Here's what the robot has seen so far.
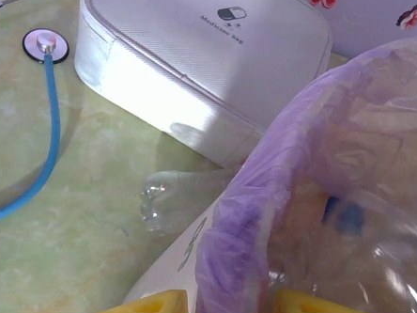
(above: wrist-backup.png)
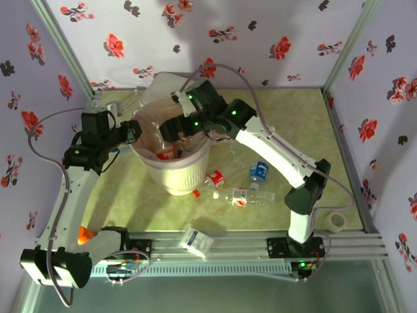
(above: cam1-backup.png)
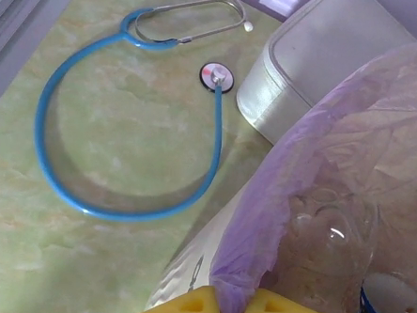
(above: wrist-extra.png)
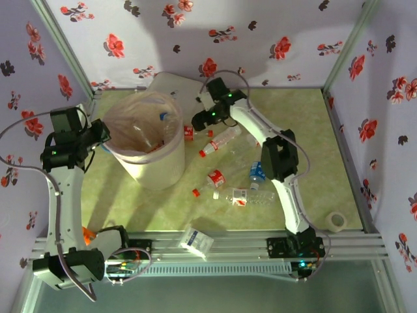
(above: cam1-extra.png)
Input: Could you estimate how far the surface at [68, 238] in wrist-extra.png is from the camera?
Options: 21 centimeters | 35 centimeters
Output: 35 centimeters
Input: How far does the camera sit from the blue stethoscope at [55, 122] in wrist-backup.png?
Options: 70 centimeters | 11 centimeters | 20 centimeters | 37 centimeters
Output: 37 centimeters
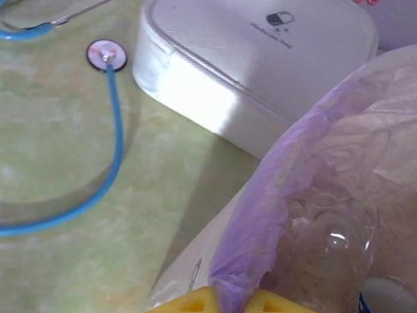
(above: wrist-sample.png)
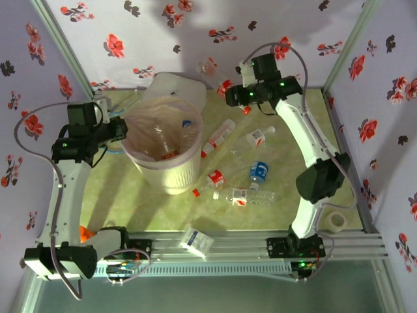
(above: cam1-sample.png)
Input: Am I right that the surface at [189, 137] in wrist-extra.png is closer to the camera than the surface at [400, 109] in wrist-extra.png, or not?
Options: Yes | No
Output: No
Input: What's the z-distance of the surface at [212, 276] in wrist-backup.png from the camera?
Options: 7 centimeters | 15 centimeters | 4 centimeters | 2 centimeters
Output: 7 centimeters
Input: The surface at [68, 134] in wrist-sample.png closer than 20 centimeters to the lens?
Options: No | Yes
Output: No
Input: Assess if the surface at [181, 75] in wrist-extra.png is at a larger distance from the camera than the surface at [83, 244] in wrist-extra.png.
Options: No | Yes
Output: Yes
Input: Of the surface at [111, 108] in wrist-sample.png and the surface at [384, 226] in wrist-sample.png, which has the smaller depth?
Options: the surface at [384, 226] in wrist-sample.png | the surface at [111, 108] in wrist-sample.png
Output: the surface at [384, 226] in wrist-sample.png
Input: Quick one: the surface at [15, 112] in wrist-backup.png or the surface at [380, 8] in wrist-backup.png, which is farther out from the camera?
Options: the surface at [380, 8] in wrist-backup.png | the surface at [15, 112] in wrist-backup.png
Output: the surface at [380, 8] in wrist-backup.png
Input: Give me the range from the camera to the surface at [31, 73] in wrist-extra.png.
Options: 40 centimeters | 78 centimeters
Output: 40 centimeters
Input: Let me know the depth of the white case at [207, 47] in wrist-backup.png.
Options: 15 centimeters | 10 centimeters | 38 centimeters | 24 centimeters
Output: 38 centimeters
